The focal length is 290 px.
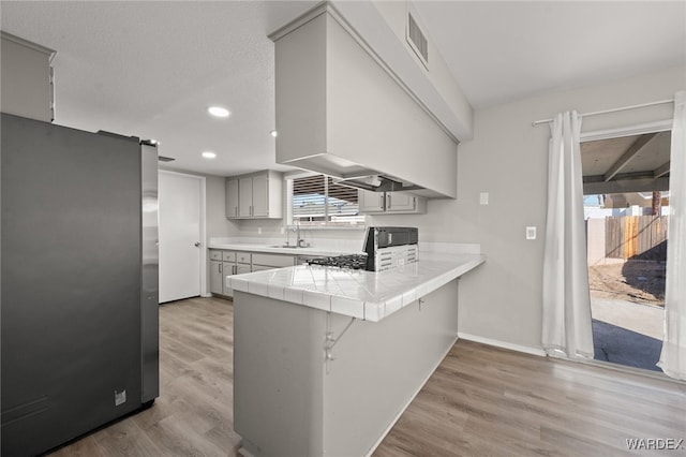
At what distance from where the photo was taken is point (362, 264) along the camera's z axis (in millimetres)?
1958

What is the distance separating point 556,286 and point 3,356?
3679 mm

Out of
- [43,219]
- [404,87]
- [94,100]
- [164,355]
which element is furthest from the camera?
[164,355]

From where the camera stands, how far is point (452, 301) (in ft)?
9.80

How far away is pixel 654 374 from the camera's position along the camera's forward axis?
2.29 metres

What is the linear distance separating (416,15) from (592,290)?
107 inches

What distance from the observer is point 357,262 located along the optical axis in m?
2.05

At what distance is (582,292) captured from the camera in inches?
96.4

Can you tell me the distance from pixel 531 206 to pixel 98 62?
3557 mm

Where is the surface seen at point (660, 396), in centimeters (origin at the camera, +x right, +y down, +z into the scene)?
(225, 119, 204)

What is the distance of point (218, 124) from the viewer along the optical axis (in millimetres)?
2893

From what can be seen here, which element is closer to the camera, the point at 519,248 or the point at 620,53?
the point at 620,53

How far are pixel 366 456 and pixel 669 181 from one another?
293cm

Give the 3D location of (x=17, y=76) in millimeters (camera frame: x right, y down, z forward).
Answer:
(-1726, -805, 1526)

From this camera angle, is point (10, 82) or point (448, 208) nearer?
point (10, 82)

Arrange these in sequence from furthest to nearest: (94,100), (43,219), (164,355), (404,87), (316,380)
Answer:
1. (164,355)
2. (94,100)
3. (404,87)
4. (43,219)
5. (316,380)

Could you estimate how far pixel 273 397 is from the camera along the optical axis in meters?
1.41

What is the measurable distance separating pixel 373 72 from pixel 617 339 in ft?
9.99

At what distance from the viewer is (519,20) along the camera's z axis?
1708 millimetres

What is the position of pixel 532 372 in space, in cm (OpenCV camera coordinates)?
(156, 119, 238)

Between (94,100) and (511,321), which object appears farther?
(511,321)

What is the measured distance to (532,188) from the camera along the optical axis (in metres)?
2.74

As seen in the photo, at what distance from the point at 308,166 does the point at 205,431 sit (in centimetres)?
169
